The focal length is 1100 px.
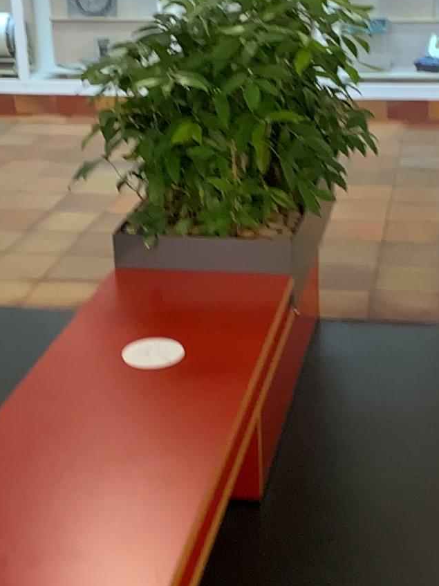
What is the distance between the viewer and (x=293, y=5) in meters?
3.09

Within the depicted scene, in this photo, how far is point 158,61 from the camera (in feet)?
9.66

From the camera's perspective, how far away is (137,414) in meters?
2.30

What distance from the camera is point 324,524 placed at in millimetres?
2672

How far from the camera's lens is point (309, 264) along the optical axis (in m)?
3.24

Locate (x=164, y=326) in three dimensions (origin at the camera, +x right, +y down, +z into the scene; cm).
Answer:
(-13, 8, 268)

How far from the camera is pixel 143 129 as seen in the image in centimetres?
302

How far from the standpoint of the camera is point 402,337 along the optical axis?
360cm

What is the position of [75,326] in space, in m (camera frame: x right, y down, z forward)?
(-0.34, 0.08, 2.68)

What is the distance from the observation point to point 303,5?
10.1 ft

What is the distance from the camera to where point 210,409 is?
232 centimetres

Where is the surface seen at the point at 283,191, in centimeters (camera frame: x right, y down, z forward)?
(18, -28, 304)
